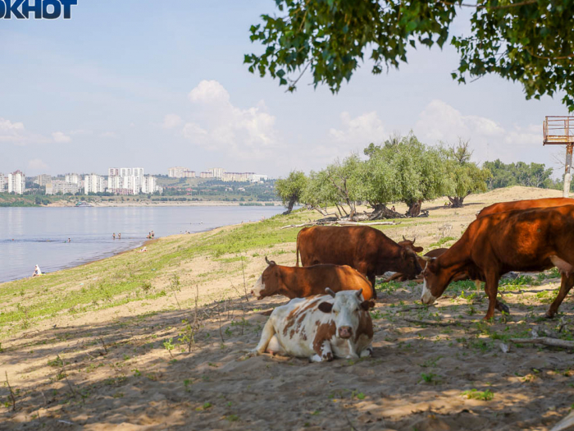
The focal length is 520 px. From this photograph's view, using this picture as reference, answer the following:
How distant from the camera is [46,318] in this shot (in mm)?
17280

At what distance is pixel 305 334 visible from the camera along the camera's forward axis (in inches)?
285

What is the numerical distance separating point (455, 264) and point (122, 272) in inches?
996

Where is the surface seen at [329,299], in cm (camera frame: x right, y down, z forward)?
(60, 120, 749)

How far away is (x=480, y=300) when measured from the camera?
10.4 metres

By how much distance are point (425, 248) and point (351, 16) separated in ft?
50.3

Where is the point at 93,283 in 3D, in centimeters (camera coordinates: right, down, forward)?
(-1008, 354, 2724)

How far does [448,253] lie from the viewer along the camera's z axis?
9483 mm

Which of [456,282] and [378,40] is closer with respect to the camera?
[378,40]

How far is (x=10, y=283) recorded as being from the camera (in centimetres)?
3644

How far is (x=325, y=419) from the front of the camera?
5.11 m

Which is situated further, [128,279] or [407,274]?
[128,279]

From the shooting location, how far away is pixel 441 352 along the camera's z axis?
7053 millimetres

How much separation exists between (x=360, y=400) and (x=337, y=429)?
706 mm

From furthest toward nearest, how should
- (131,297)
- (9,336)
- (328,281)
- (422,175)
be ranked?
(422,175) > (131,297) > (9,336) > (328,281)

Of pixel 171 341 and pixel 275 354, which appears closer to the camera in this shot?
pixel 275 354

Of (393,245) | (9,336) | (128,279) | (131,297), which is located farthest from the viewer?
(128,279)

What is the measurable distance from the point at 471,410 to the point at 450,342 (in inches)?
99.5

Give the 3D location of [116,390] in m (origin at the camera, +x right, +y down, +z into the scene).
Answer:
(-2.26, 2.32, 6.94)

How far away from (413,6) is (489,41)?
288cm

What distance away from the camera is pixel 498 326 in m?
8.18

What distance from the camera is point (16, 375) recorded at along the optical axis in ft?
30.2

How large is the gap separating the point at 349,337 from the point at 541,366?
2.26 metres
